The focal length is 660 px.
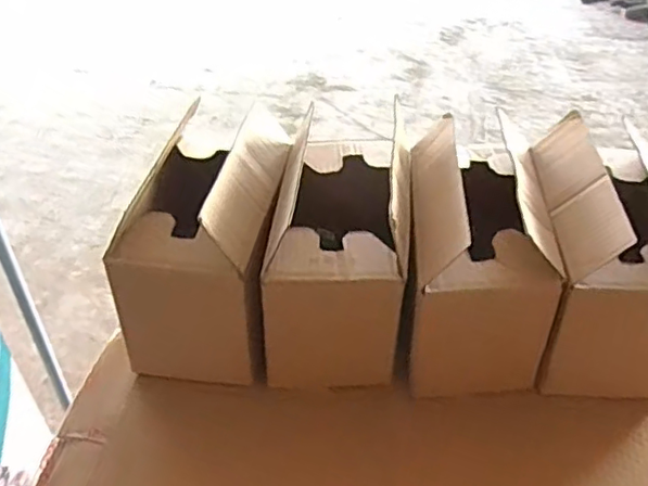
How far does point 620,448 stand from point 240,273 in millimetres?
405

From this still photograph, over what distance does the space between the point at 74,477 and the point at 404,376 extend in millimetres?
332

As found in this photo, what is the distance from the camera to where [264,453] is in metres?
0.70

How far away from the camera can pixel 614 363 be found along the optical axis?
656mm

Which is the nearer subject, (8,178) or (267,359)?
(267,359)

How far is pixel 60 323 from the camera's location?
5.872 feet

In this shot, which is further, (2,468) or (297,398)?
(2,468)

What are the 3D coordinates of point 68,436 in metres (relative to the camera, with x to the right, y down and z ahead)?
(-0.246, 0.187, 0.640)

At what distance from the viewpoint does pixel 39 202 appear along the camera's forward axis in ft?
7.24

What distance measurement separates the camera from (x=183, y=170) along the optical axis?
0.72 meters

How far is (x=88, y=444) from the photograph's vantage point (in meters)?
0.63

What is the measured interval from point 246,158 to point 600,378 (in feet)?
1.39

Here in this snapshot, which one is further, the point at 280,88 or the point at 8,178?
the point at 280,88

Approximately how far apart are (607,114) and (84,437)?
8.472ft

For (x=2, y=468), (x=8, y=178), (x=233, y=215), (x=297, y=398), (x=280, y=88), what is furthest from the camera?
(x=280, y=88)

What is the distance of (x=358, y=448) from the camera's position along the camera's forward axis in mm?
727

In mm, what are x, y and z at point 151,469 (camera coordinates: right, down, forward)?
(-165, 216, 634)

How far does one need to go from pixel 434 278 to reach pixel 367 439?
246 mm

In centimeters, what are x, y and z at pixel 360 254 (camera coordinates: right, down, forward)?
(3.4, 1.1, 61.4)

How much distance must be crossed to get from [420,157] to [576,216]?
170 mm

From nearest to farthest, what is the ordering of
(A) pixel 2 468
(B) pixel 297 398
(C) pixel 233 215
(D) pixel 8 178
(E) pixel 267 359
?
(C) pixel 233 215 → (E) pixel 267 359 → (B) pixel 297 398 → (A) pixel 2 468 → (D) pixel 8 178

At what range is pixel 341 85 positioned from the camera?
2869 millimetres

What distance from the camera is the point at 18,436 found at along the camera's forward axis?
3.300ft
